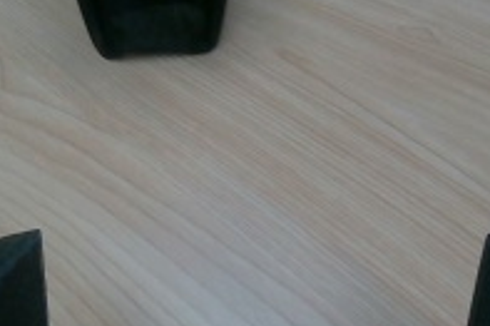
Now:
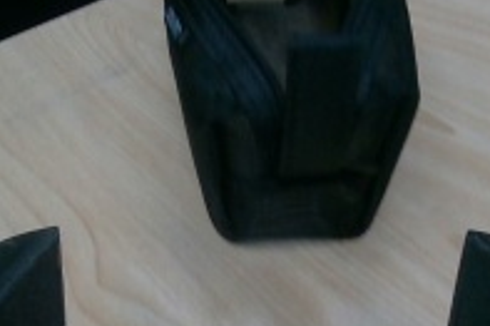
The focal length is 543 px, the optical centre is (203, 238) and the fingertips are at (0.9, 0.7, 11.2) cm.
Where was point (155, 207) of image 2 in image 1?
[50, 39]
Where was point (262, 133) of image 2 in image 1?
out of view
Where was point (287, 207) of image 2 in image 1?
[146, 23]
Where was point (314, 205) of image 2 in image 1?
[167, 20]
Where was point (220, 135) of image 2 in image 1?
out of view
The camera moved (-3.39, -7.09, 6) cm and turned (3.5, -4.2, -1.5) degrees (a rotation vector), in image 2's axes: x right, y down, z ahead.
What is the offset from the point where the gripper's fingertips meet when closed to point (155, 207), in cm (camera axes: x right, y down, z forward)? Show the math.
Match in image 1: (50, 39)
Lens distortion: small
Corrected for the turn = (50, 39) rotated by (-3.5, 4.2, 1.5) degrees = (99, 76)
Shift in y = 76 − 207 = -131 px
Pixels from centre = 76 − 238 = -162 px
Depth = (focal length × move down − pixels from centre × move ahead) / shift = (543 × (-7.09) − (-162) × 6) / (-131) = (-3849.87 − (-972)) / (-131) = -2877.87 / (-131) = 22.0 cm
Right of the camera = (x − centre x) × depth / focal length = (155 − 203) × 22.0 / 543 = -1.9 cm
Down from the camera = (y − centre y) × depth / focal length = (207 − 238) × 22.0 / 543 = -1.3 cm
Offset = (right, down, depth) − fingertips = (-1.9, -1.3, 22.0) − (0.9, 0.7, 11.2) = (-2.8, -2.0, 10.8) cm
Between the fingers? no
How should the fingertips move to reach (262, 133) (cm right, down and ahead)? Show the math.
Match in image 1: out of view, so can't triangulate
Depth ≈ 16.0 cm
Right of the camera = (x − centre x) × depth / focal length = (262 − 203) × 16.0 / 543 = 1.7 cm
Down from the camera = (y − centre y) × depth / focal length = (133 − 238) × 16.0 / 543 = -3.1 cm
Offset = (right, down, depth) − fingertips = (1.7, -3.1, 16.0) − (0.9, 0.7, 11.2) = (0.8, -3.8, 4.8) cm
Between the fingers? no
